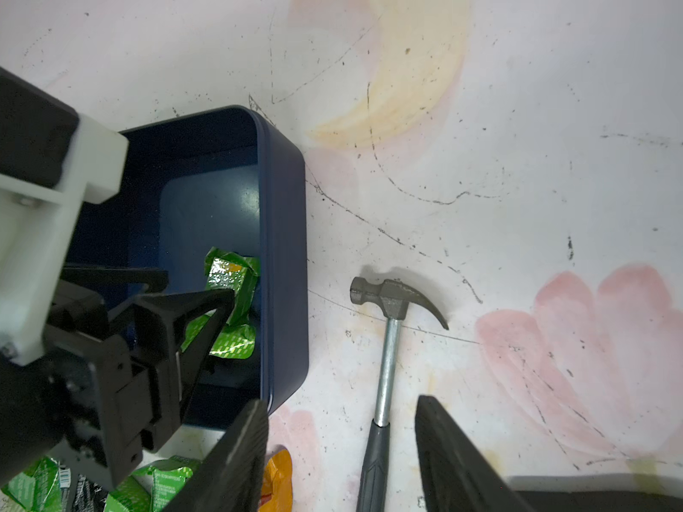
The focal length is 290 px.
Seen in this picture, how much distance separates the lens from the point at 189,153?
250 millimetres

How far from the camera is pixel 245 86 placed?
0.803ft

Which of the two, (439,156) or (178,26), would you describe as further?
(178,26)

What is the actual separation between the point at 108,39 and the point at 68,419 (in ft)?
1.174

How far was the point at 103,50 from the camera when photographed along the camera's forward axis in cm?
29.9

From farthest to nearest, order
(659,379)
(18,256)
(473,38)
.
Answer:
(473,38) → (659,379) → (18,256)

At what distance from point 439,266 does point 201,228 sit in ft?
0.652

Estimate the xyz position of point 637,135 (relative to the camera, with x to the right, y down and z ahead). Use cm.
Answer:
(17.0, -6.5, 16.5)

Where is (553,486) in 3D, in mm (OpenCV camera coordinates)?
(124, 126, 171)

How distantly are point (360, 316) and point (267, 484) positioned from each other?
0.429 ft

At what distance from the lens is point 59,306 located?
0.122 metres

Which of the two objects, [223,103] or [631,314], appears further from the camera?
[223,103]

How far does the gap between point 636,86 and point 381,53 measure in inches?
6.13

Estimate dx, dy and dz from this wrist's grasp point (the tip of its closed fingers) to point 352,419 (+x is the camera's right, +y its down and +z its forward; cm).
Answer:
(0.8, 6.0, 11.1)

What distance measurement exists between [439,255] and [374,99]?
0.117 m

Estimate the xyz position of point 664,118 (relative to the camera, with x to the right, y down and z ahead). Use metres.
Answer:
(0.182, -0.072, 0.161)

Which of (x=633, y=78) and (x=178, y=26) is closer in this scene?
(x=633, y=78)

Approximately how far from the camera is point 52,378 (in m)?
0.115

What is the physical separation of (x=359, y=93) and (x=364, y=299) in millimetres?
143

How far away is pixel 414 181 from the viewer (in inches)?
7.90

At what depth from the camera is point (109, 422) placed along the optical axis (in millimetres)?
114

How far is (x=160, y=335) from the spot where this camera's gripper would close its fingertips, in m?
0.091

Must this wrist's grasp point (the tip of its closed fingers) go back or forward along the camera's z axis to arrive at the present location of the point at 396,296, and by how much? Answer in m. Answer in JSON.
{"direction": "forward", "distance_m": 0.090}

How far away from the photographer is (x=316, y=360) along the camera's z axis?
217 mm

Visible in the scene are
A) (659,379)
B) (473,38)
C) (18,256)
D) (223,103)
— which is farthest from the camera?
(223,103)

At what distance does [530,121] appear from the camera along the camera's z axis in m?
0.181

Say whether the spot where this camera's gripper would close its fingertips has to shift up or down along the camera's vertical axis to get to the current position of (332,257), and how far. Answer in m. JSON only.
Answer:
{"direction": "up", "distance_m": 0.048}
